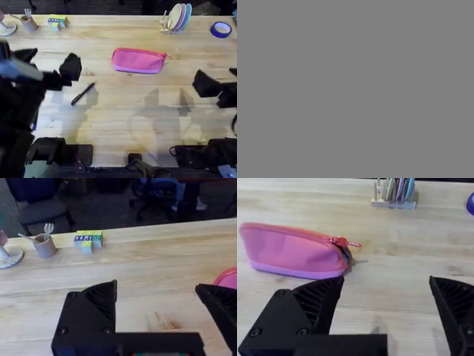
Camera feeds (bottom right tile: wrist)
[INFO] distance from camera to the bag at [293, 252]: 38.4 cm
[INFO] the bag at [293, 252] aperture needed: 10.3 cm
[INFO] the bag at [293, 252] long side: 22.3 cm
